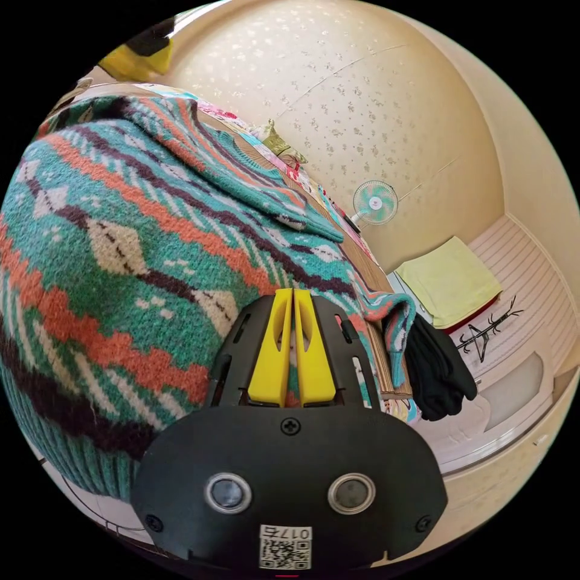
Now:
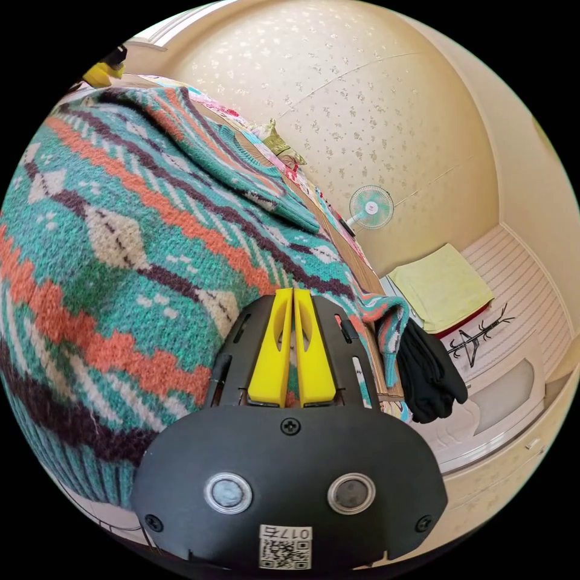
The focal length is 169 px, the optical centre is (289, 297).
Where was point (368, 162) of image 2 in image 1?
[369, 157]
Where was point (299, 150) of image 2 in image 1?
[300, 149]
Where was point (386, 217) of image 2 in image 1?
[391, 212]
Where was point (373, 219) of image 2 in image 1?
[378, 215]
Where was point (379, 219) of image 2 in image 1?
[384, 214]
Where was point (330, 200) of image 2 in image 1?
[333, 197]
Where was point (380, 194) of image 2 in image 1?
[383, 189]
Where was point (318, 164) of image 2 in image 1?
[319, 161]
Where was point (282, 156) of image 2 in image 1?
[283, 156]
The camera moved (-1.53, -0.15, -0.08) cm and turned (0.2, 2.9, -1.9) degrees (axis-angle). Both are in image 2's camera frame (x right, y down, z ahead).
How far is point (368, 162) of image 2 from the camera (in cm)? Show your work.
In image 1: (369, 157)
Lens distortion: too large to triangulate
Depth by eye ≈ 144.9 cm
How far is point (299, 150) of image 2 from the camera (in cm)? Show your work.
In image 1: (300, 149)
Lens distortion: too large to triangulate
Depth by eye ≈ 142.0 cm
